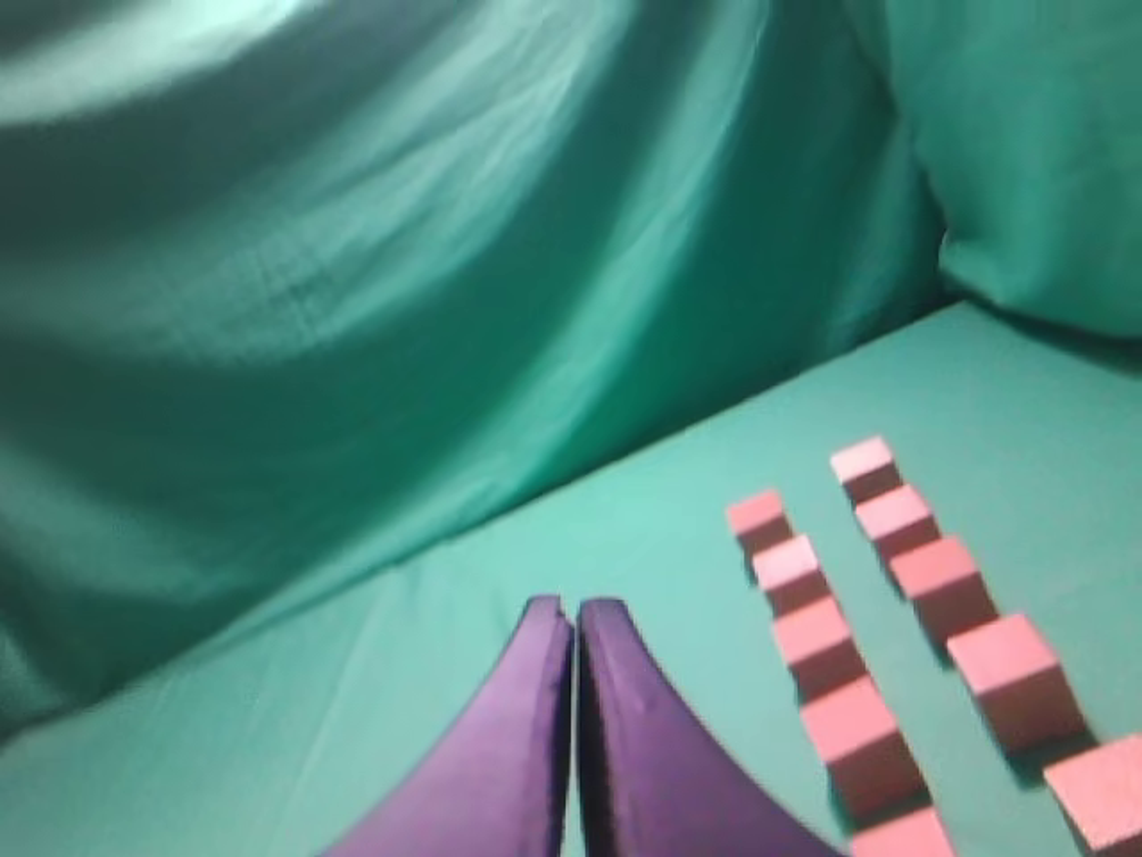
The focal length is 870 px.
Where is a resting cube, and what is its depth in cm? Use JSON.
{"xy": [1009, 668], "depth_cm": 30.7}
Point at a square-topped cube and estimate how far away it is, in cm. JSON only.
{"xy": [937, 575], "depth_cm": 37.0}
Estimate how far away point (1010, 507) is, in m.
0.43
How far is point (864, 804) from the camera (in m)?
0.32
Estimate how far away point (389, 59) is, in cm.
68.3
